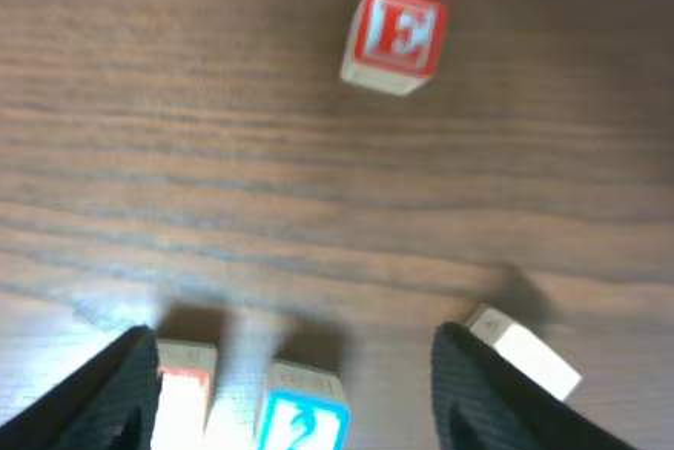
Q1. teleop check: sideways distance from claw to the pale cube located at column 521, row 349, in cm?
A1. right: 8.4 centimeters

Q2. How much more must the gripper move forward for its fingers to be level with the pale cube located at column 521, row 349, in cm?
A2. approx. 6.6 centimeters

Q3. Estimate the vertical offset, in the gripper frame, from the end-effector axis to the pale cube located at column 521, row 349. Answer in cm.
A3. down: 5.9 centimeters

